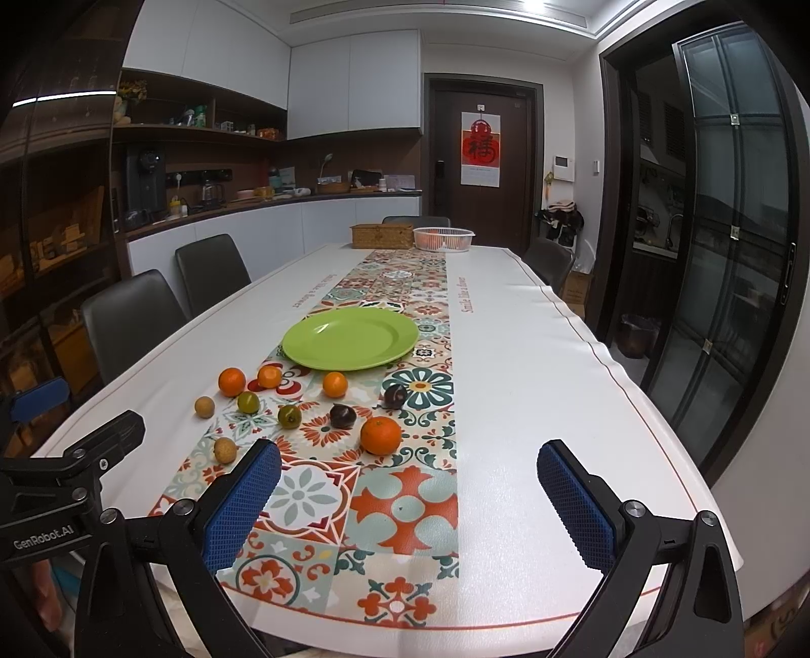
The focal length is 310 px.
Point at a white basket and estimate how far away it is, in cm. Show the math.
Position in the image: (431, 238)
Endpoints: (414, 239), (472, 239)
Size in pixels = 472 − 414 = 58 px
True size ≈ 24.0 cm
Distance from the camera = focal length × true size / size in pixels = 310 × 24.0 / 58 = 128.3 cm
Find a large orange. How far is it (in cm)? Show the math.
Position in the image: (380, 435)
Endpoints: (360, 436), (401, 436)
Size in pixels = 401 − 360 = 41 px
True size ≈ 4.0 cm
Distance from the camera = focal length × true size / size in pixels = 310 × 4.0 / 41 = 30.2 cm
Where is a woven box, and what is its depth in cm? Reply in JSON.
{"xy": [367, 236], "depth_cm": 125.6}
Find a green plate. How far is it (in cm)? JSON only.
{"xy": [341, 339], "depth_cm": 50.9}
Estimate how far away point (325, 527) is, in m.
0.22
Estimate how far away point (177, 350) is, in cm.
48.4
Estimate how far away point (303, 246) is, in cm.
218.9
